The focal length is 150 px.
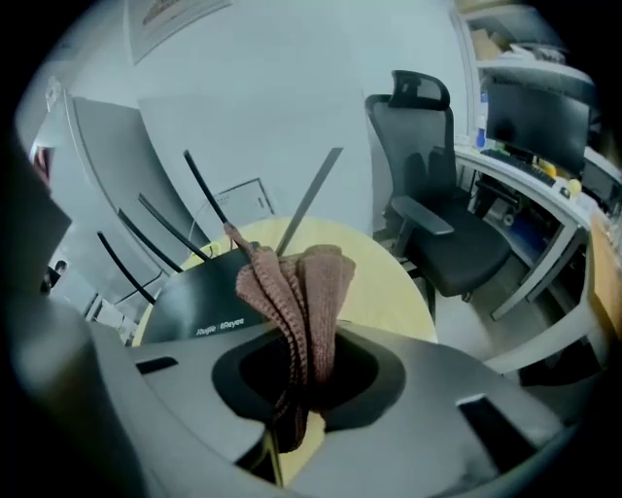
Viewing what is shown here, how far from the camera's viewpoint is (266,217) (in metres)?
0.66

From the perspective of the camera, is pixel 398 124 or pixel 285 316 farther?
pixel 398 124

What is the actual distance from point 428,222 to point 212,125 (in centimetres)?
81.4

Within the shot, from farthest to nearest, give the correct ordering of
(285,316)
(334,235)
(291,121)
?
(291,121), (334,235), (285,316)

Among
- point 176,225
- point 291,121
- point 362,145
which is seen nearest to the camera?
point 291,121

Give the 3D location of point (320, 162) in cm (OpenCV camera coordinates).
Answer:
(3.5, -34.1, 55.0)

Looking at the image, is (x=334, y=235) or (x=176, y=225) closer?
(x=334, y=235)

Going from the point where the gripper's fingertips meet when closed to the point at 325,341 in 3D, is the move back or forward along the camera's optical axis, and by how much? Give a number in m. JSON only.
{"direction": "back", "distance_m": 0.031}

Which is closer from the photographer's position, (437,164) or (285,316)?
(285,316)

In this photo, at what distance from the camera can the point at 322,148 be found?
51.4cm

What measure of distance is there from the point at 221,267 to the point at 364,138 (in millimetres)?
668

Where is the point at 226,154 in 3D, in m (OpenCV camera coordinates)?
(-0.328, -0.357, 0.466)

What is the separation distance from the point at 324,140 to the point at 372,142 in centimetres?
22.5

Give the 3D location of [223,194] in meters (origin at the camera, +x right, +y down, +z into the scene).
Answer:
(-0.385, -0.228, 0.561)

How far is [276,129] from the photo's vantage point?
447 millimetres

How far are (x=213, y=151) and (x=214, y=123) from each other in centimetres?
10.8

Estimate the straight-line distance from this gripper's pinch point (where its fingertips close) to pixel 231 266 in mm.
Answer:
175

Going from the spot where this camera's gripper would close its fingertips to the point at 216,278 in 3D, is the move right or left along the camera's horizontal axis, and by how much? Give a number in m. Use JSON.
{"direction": "left", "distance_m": 0.151}

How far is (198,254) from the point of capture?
0.25 metres

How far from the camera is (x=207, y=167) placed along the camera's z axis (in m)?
0.48

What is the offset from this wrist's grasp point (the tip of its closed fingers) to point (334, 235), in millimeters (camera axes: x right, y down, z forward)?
(55, -75, 195)

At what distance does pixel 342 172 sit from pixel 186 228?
89.9cm

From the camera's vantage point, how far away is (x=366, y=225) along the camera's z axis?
79.3 cm

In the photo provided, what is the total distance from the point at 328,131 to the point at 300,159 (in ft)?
0.50

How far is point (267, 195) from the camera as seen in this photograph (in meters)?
0.60

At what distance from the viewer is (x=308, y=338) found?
0.08 m

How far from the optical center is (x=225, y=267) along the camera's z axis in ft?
0.74
